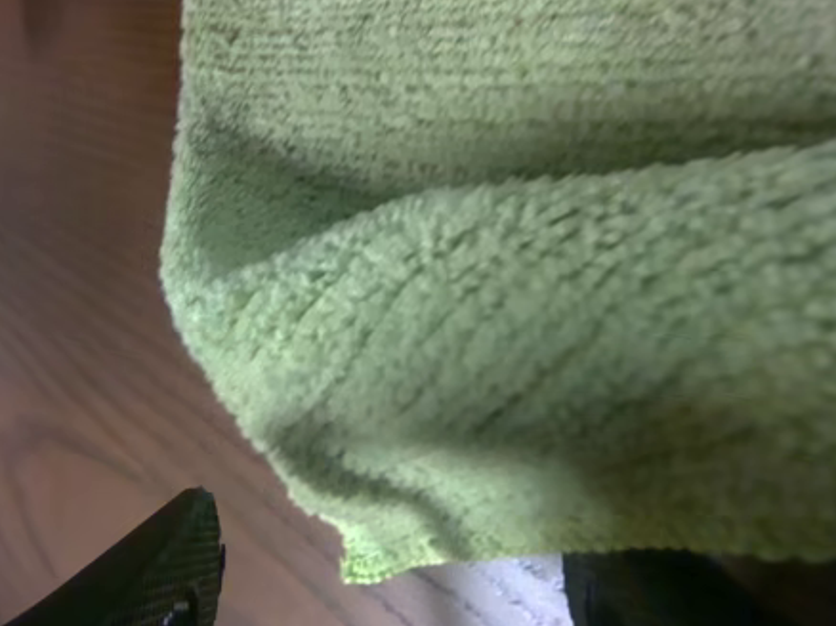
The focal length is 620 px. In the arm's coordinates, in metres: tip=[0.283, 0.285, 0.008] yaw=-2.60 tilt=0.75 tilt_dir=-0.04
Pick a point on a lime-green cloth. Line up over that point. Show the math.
Lime-green cloth: pixel (655, 119)
Going straight down, the gripper lands at: (402, 521)
Gap right in the image ≈ 0.034 m
Gap up in the image ≈ 0.062 m
Image right, in the arm's axes = (cos(yaw), sin(yaw)) = (cos(-2.60), sin(-2.60)) = (-0.857, -0.516)
Image up, in the arm's axes = (-sin(yaw), cos(yaw)) = (0.516, -0.857)
Move = gap right × image right + gap up × image up = 0.034 × (-0.857, -0.516) + 0.062 × (0.516, -0.857) = (0.003, -0.071) m
Goal = tip + move = (0.283, 0.285) + (0.003, -0.071) = (0.286, 0.214) m
Distance to move = √(0.003² + (-0.071)²) = 0.071 m
Lined up to begin with (within 0.02 m)? 0.071 ≥ 0.02, so no
